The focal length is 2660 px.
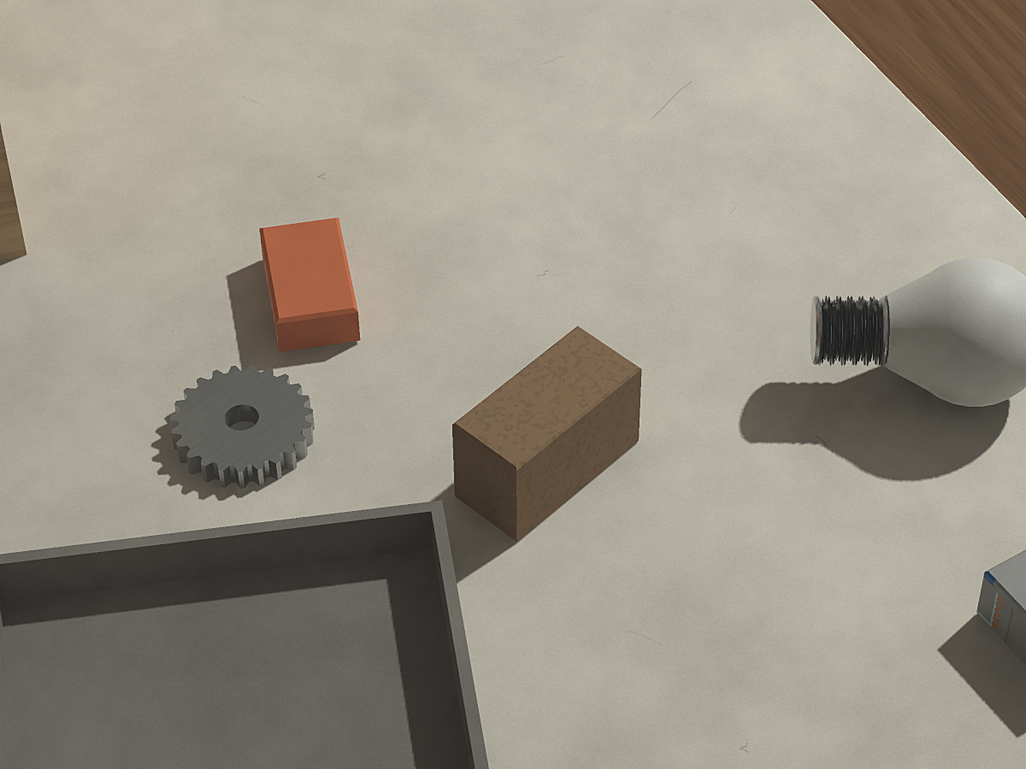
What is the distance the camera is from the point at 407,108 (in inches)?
42.44

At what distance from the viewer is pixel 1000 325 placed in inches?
36.61

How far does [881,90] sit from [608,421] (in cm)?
23.3

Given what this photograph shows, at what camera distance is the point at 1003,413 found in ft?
3.168

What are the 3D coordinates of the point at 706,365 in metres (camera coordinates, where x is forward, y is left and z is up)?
(0.983, -0.072, 0.007)

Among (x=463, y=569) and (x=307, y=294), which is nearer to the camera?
(x=463, y=569)

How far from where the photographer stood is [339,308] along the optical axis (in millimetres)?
979

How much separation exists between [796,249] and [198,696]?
0.983ft

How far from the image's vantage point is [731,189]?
1.045m

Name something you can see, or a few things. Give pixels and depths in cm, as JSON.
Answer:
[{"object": "gear", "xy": [251, 446], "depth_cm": 94.6}, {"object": "box", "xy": [546, 432], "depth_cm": 90.8}]

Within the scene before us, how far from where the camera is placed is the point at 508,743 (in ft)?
2.858

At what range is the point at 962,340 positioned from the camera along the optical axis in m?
0.931

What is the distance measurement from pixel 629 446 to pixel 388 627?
117 mm

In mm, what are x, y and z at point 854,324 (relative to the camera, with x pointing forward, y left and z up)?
(948, -122, 21)

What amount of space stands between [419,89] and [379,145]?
0.037m

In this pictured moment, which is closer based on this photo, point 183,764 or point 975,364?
point 183,764

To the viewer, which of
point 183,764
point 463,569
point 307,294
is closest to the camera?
point 183,764

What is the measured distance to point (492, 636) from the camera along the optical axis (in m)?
0.900
